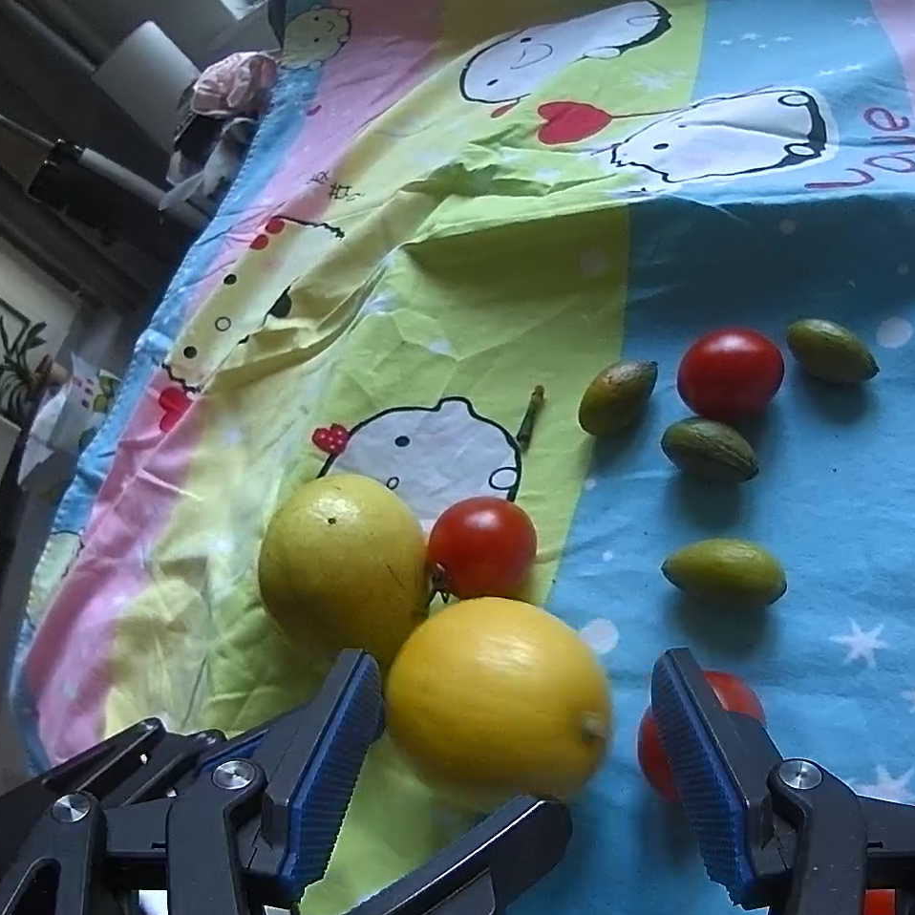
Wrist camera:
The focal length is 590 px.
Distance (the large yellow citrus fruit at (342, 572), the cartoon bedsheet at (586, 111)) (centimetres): 27.5
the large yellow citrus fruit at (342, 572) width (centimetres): 5.1
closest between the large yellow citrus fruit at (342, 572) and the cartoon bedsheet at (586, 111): large yellow citrus fruit
